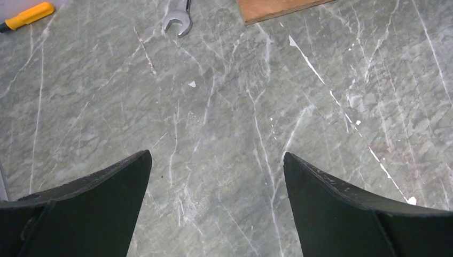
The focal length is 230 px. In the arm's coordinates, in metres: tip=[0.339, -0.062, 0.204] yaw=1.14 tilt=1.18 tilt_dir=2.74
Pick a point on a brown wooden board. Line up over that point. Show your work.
Brown wooden board: at (258, 10)
Where the gripper would land: (231, 179)
Error right in the image ≈ 0.046 m
Error up in the image ≈ 0.275 m
Image right, in the arm's axes = (cos(yaw), sin(yaw)) = (cos(1.14), sin(1.14)) = (0.418, 0.909)
Image up, in the arm's axes = (-sin(yaw), cos(yaw)) = (-0.909, 0.418)
Move = error right * image right + error up * image up = 0.046 * (0.418, 0.909) + 0.275 * (-0.909, 0.418) = (-0.231, 0.157) m
New position = tip + move = (0.339, -0.062) + (-0.231, 0.157) = (0.108, 0.095) m
Length of the move = sqrt((-0.231)^2 + 0.157^2) = 0.279 m
Already lined up (within 0.02 m)? 0.279 >= 0.02, so no
